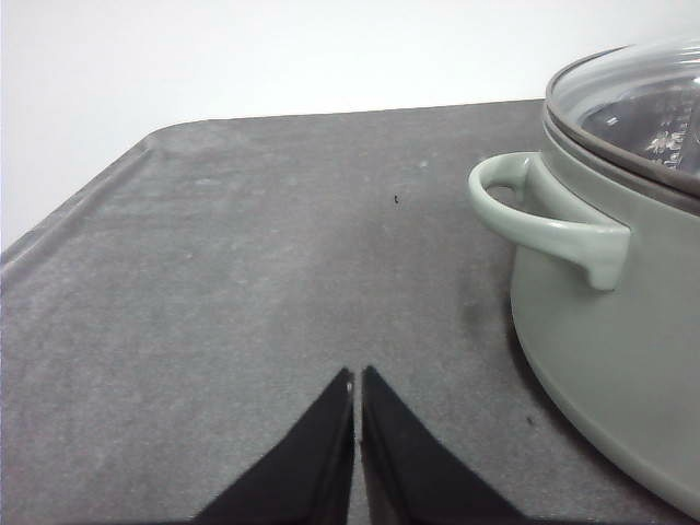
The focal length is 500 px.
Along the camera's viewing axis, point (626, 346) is 0.178 metres out.
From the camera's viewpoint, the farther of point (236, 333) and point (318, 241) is point (318, 241).
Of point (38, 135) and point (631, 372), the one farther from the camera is point (38, 135).
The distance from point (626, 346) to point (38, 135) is 0.848 metres.
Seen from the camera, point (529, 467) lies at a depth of 0.233 metres.
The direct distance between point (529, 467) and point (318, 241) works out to 0.249 metres.
